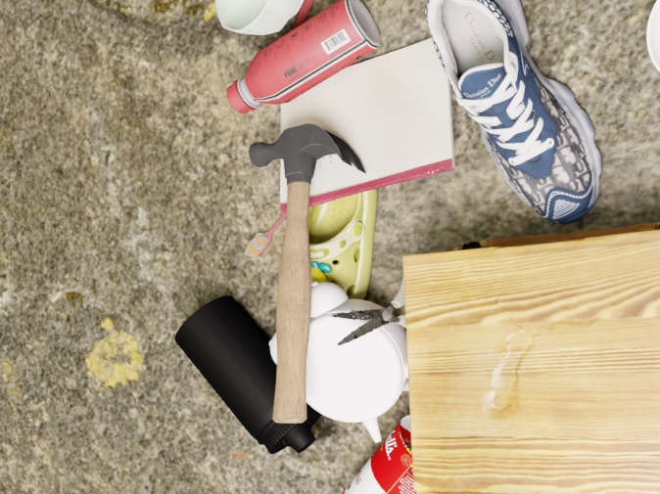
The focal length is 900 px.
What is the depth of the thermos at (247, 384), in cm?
104.9
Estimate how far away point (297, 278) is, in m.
0.895
